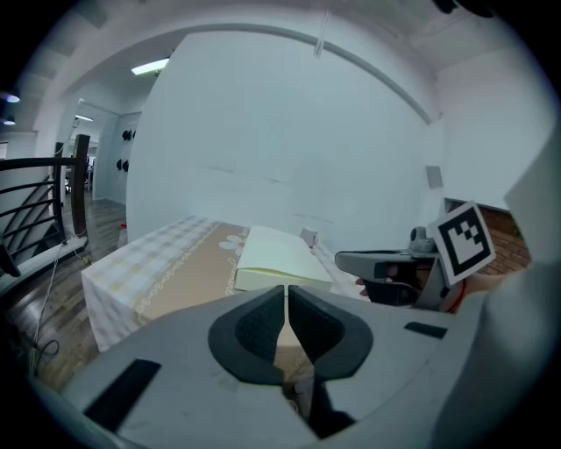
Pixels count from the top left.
the surface at (x=361, y=238) distance from lens (centimetres) = 84.7
the surface at (x=294, y=228) camera distance (centimetres) = 76.5
the surface at (x=203, y=132) depth (centimetres) = 57.2
the surface at (x=371, y=209) depth value (centimetres) = 80.0
the surface at (x=228, y=168) distance from lens (centimetres) = 64.1
